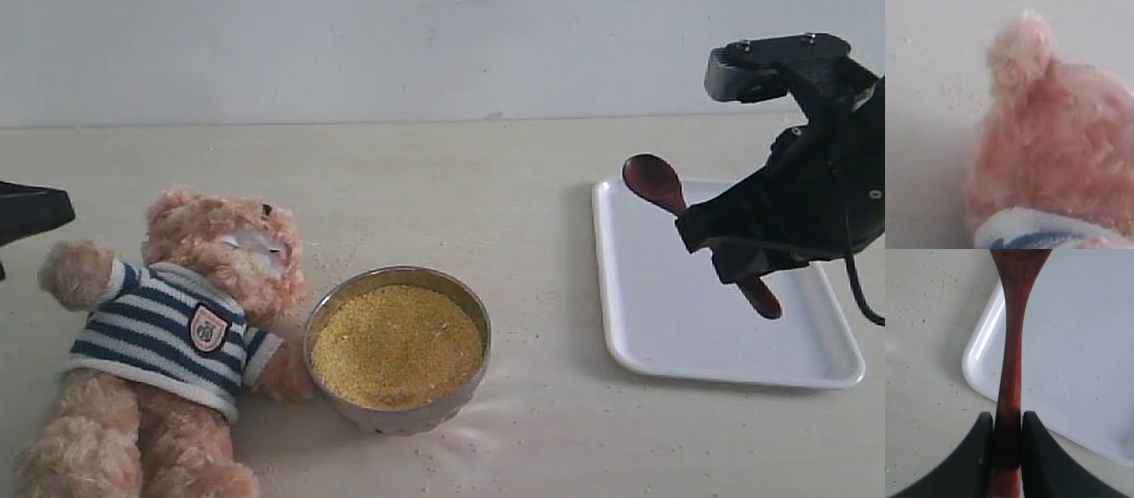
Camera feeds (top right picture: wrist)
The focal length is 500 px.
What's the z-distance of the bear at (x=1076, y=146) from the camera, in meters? It's 0.207 m away.
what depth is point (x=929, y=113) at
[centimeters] Approximately 30.1 cm.
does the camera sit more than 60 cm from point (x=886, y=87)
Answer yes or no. No.
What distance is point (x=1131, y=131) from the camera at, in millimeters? Roughly 224 mm.
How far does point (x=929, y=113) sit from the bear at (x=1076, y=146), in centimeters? Around 12.1 cm.
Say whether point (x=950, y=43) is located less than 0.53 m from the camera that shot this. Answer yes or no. Yes.
